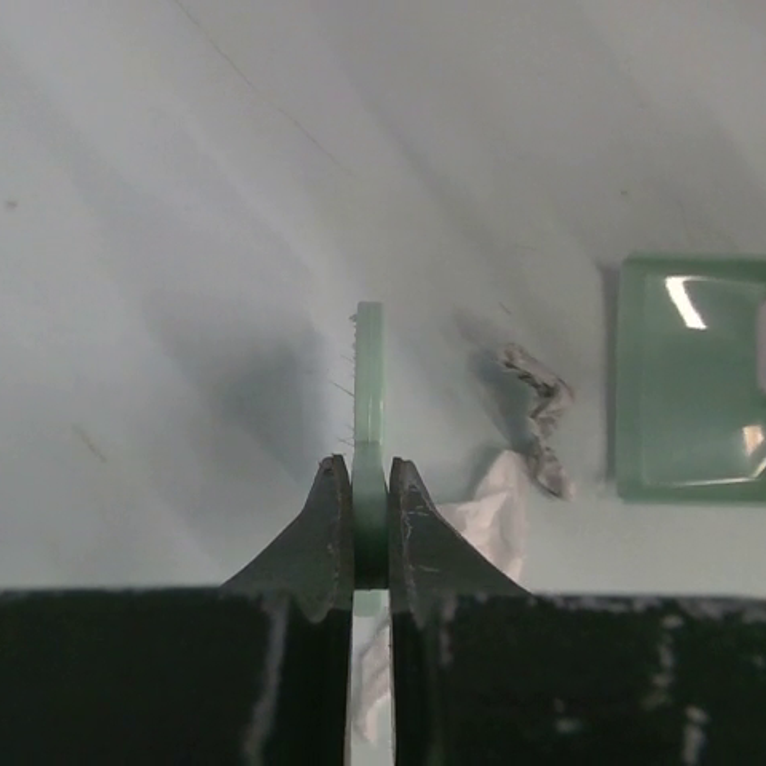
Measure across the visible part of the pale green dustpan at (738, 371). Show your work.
Physical size ~ 14.9 cm
Edge pixels: (738, 257), (738, 501)
Size in pixels = 501 - 257 = 244 px
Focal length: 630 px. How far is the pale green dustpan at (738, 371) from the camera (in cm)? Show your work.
Distance = focal length * physical size / size in pixels = 630 * 14.9 / 244 = 38.5 cm
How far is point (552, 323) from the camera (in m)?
0.364
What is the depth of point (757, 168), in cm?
38.6
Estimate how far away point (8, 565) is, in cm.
31.8
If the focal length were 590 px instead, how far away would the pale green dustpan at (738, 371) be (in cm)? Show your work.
Distance = focal length * physical size / size in pixels = 590 * 14.9 / 244 = 36.0 cm
